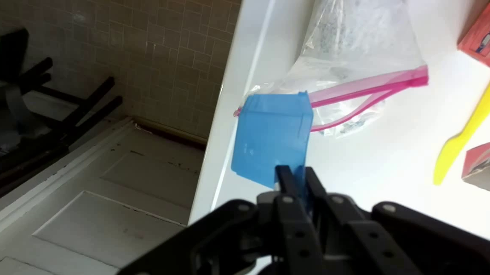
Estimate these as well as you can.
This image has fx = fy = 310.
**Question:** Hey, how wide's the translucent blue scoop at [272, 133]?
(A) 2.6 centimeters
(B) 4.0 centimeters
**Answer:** (B) 4.0 centimeters

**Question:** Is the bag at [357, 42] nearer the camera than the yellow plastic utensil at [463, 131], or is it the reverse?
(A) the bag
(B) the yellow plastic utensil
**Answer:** (A) the bag

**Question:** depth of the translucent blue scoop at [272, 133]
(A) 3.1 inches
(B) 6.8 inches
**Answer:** (B) 6.8 inches

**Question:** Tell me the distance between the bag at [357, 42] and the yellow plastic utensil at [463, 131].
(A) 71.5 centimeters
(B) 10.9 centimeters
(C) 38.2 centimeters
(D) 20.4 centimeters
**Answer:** (D) 20.4 centimeters

